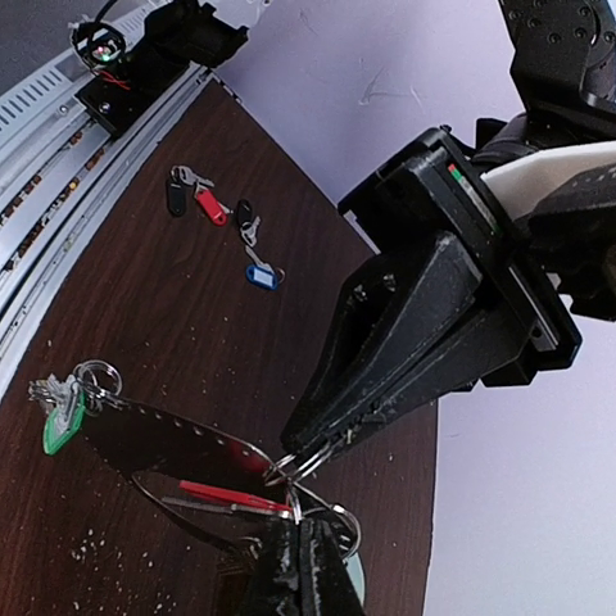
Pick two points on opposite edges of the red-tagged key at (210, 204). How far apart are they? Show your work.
Physical size ~ 5.1 cm
Opposite edges: (198, 188), (224, 223)
Apparent size = sqrt((224 - 198)**2 + (223 - 188)**2) = 44 px
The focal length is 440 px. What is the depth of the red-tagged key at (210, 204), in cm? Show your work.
Depth = focal length * physical size / apparent size = 440 * 5.1 / 44 = 51.0 cm
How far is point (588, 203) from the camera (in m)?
0.078
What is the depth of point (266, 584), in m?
0.065
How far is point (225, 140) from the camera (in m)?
0.554
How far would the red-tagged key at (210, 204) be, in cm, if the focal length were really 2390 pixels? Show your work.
Depth = focal length * physical size / apparent size = 2390 * 5.1 / 44 = 277.0 cm
